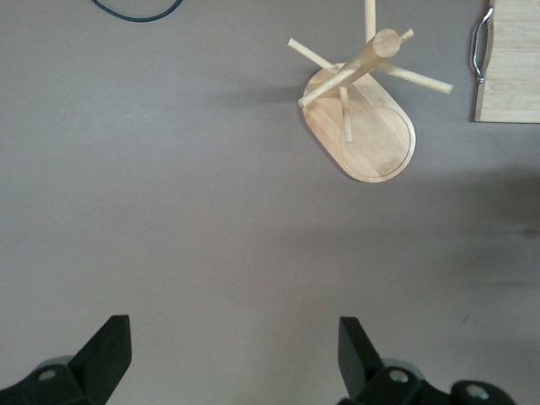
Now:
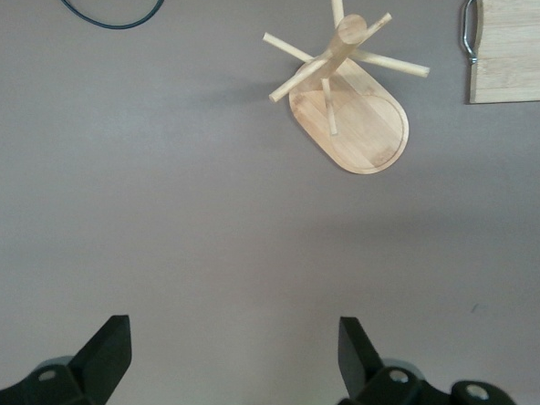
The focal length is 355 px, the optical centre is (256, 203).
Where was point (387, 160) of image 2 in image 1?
[392, 171]
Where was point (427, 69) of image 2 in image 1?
[450, 87]
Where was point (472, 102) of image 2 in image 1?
[476, 120]
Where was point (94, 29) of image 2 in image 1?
[112, 20]
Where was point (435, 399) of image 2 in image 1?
on the gripper
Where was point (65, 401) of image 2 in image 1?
on the gripper
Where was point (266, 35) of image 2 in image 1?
[291, 40]
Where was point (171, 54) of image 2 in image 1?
[187, 50]
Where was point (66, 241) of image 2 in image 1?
[66, 230]
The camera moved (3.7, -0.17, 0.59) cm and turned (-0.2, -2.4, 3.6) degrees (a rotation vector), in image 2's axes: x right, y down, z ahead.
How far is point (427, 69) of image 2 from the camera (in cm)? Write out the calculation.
In image 1: (450, 87)
Lens distortion: small
Corrected for the turn = (450, 87) rotated by (0.2, 2.4, -3.6) degrees = (462, 70)
Shift in x = 462 - 427 = 35 px
Pixels from centre = 462 - 256 = 206 px
Depth = (focal length * move right - pixels from centre * move ahead) / shift = (355 * 3.7 - 206 * 0.59) / 35 = (1313.5 - 121.54) / 35 = 1191.96 / 35 = 34.1 cm
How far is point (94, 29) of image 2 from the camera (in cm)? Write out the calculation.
In image 1: (112, 20)
Lens distortion: small
Corrected for the turn = (112, 20) rotated by (0.2, 2.4, -3.6) degrees = (118, 30)
Shift in x = 118 - 94 = 24 px
Pixels from centre = 118 - 256 = -138 px
Depth = (focal length * move right - pixels from centre * move ahead) / shift = (355 * 3.7 - (-138) * 0.59) / 24 = (1313.5 - (-81.42)) / 24 = 1394.92 / 24 = 58.1 cm
